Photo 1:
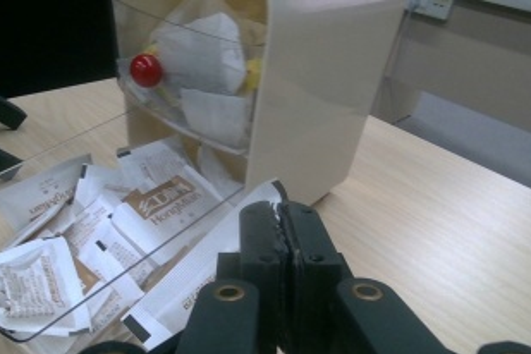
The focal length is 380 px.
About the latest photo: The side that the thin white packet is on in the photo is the left.
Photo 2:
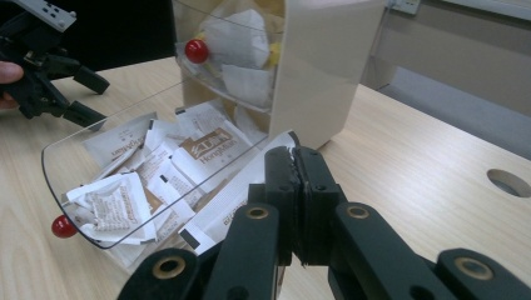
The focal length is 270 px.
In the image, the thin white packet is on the left.
